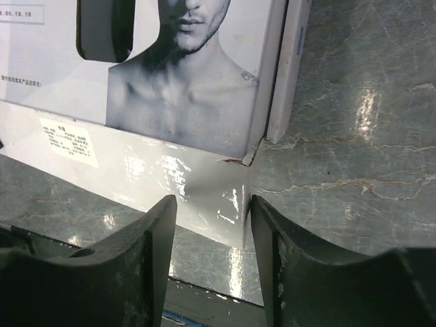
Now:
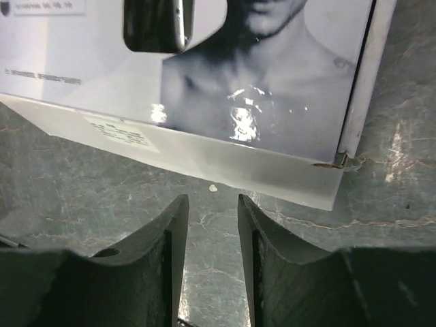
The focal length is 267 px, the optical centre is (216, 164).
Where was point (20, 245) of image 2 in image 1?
[12, 227]
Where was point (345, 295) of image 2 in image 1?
on the gripper
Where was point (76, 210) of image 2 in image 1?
[66, 191]
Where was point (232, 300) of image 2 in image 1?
[206, 255]
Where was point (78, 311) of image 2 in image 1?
on the gripper
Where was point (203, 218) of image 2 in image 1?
hidden
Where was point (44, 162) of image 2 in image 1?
hidden
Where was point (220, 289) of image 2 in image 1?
[196, 247]
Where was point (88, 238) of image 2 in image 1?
[79, 215]
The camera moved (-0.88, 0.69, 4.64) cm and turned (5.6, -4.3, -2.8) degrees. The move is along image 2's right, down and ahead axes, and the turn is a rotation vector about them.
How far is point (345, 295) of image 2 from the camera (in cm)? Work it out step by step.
Match in image 1: it moves with the camera, so can't triangulate
Estimated depth ~ 3.5 cm
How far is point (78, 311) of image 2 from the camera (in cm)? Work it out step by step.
Match in image 1: it moves with the camera, so can't triangulate
Estimated depth ~ 3.7 cm
